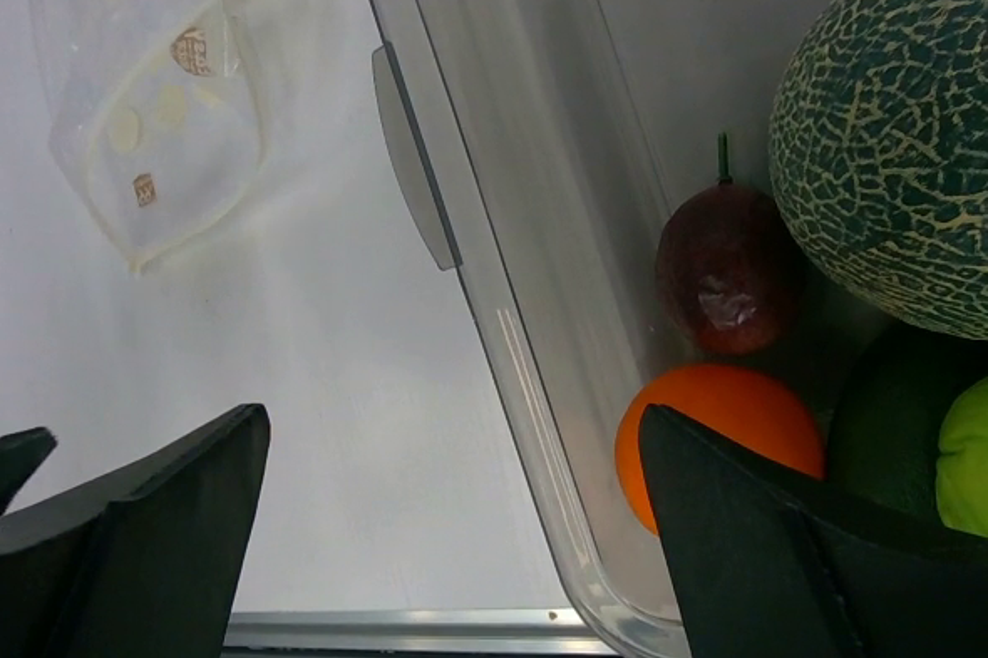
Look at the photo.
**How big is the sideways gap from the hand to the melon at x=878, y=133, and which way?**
Estimate: 10.8 cm to the right.

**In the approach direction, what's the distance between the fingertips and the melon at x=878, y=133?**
6.2 cm from the fingertips.

